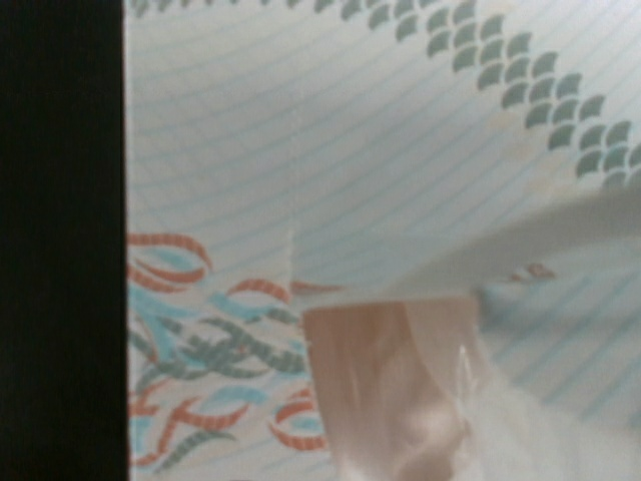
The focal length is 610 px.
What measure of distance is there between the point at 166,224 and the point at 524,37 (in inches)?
2.48

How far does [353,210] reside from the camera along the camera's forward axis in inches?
3.79

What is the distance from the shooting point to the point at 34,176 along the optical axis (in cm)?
9.8

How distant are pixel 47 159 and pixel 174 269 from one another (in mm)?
27

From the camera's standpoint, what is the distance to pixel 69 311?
3.86 inches

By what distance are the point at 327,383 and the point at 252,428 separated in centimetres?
1.4

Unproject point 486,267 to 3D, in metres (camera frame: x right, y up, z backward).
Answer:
(0.026, -0.004, -0.096)

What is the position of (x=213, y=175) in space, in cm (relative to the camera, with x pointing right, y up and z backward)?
(-1.7, 1.0, -9.7)

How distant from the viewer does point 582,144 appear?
95mm

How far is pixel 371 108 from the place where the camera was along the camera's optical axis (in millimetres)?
96

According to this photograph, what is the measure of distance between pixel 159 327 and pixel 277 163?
0.105 feet

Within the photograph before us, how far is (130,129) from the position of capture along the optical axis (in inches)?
3.82

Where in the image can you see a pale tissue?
(440,410)

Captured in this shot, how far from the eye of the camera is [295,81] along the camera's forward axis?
9.6cm

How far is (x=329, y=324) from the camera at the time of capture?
0.097m
